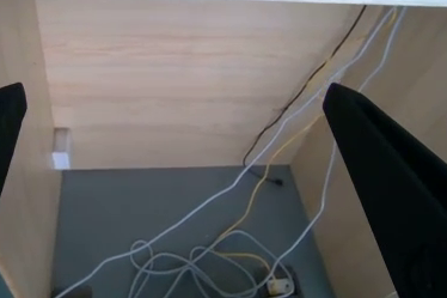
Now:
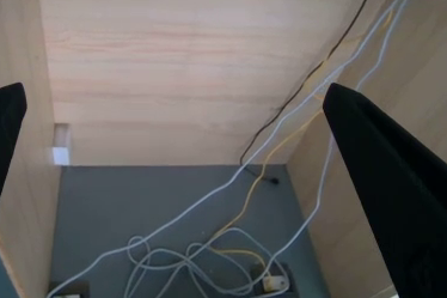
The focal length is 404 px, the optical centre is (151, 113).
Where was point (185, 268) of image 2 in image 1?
[189, 272]
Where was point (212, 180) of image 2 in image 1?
[215, 182]
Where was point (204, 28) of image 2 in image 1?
[204, 30]
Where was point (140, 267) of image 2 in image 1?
[143, 272]
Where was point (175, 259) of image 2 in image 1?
[178, 263]
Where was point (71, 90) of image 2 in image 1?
[70, 95]
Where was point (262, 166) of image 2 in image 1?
[265, 168]
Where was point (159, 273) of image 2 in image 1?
[163, 278]
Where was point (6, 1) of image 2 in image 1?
out of view
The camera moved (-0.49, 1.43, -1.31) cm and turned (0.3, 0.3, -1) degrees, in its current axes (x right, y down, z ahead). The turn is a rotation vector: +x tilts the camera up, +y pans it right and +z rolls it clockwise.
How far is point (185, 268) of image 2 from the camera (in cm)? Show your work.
Match in image 1: (189, 272)
Lens distortion: small
Without the rotation = (189, 272) rotated by (-0.3, -0.3, 1) degrees = (184, 275)
Shift in y = 275 - 268 = 7 px, too small to triangulate
Estimated depth ≈ 104.8 cm
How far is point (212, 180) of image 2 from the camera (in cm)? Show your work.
Match in image 1: (215, 182)
Lens distortion: small
Without the rotation = (215, 182) rotated by (-0.3, -0.3, 1) degrees = (212, 185)
Shift in y = 185 - 180 = 5 px, too small to triangulate
Estimated depth ≈ 120.7 cm
